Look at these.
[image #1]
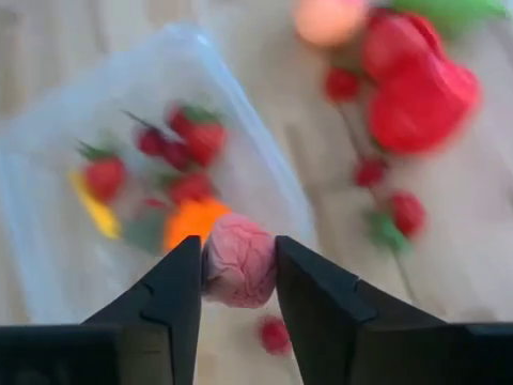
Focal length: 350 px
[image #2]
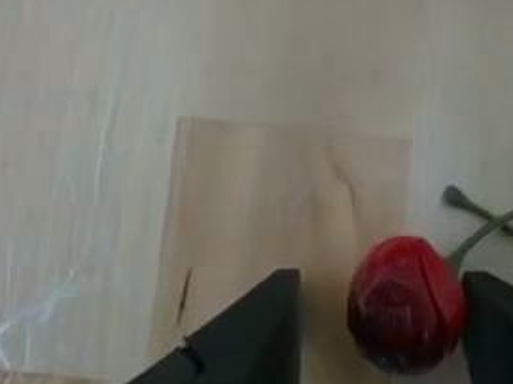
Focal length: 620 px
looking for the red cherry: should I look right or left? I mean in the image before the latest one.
right

